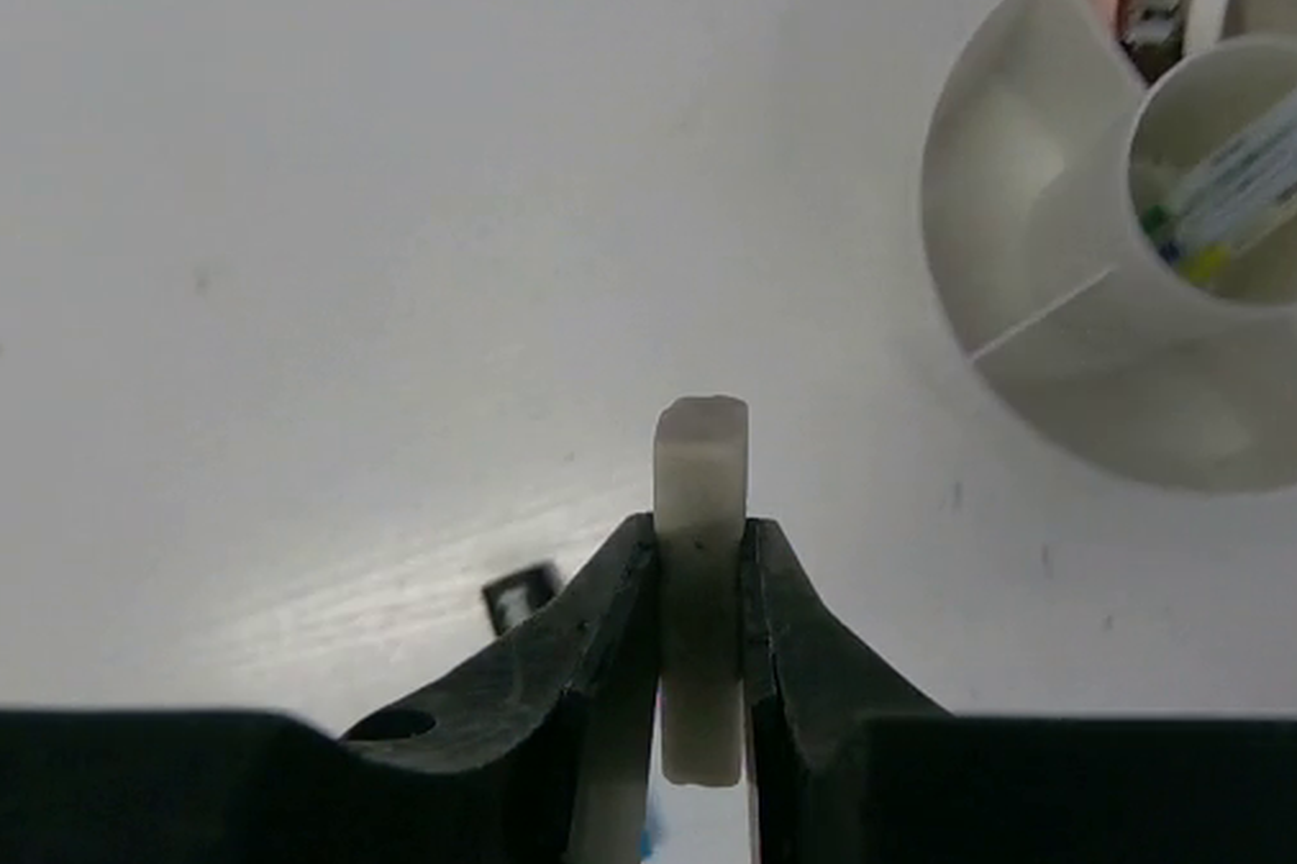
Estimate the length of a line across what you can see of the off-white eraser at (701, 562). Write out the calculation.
Real span ≈ 5.6 cm
Endpoints: (701, 398), (701, 785)
Span in the image = 785 − 398 = 387 px
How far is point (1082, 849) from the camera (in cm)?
3.1
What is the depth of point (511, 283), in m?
0.353
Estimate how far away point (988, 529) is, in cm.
34.1
